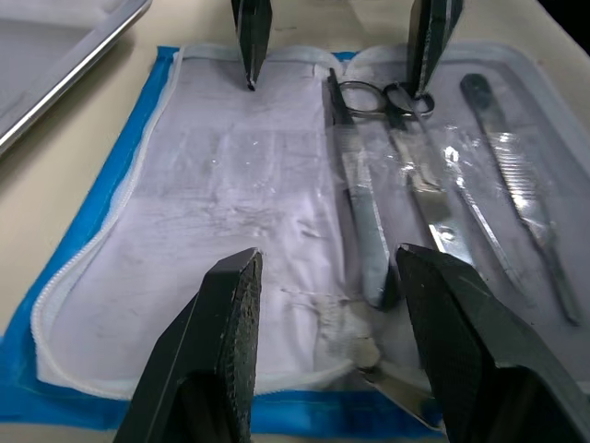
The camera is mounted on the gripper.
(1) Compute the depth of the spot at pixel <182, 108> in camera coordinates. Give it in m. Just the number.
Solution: 0.163
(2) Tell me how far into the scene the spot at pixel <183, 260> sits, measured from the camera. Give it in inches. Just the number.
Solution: 4.6
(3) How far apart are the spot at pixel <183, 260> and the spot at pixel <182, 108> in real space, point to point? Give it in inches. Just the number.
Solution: 3.1
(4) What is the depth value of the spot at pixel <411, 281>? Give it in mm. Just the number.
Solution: 86
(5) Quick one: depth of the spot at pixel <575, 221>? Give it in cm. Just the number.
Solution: 11.9
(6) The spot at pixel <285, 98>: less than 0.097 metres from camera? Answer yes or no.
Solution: no
